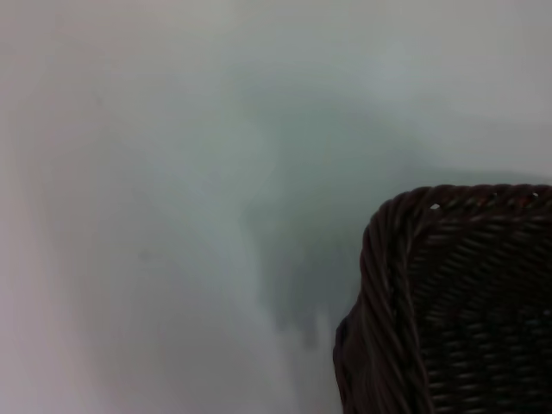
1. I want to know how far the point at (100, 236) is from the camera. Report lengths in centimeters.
Around 26.1 centimeters.
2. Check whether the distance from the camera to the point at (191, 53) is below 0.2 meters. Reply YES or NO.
NO
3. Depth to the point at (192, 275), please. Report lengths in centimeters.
Around 26.4 centimeters.
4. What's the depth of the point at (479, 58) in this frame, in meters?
Depth: 0.383 meters.
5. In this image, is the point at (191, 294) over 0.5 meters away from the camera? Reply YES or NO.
NO
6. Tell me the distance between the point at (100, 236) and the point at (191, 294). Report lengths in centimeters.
Just about 5.3 centimeters.
